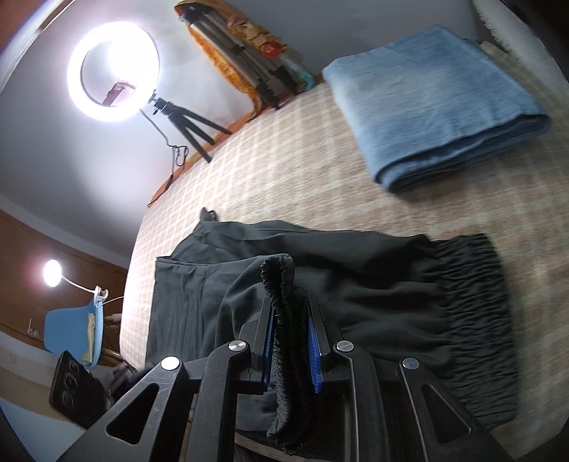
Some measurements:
**Question:** Is a tripod in the frame?
**Answer:** yes

**Question:** Find a checked bed cover and give the pixel.
**Answer:** (285, 159)

**Question:** Which has more distance from the camera: the surface at (258, 103) or the surface at (441, 168)?
**Answer:** the surface at (258, 103)

**Question:** What's the z-distance of the elastic waistband from the camera?
**Answer:** roughly 10.5 cm

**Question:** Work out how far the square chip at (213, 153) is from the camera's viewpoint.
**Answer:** not in frame

**Question:** The surface at (345, 138) is how far from the camera?
**Answer:** roughly 24.7 cm

**Question:** Point to the folded blue blanket, then give the depth in centimetres.
**Answer:** (437, 117), 14.7 cm

